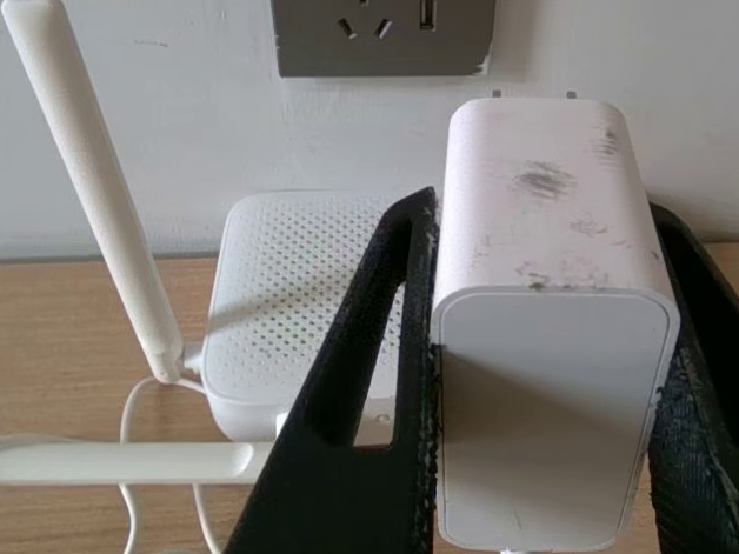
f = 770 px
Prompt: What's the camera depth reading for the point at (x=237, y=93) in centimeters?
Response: I'd say 32.3 cm.

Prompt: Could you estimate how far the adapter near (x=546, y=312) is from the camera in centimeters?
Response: Maybe 8.8 cm.

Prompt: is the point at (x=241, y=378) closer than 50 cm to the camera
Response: Yes.

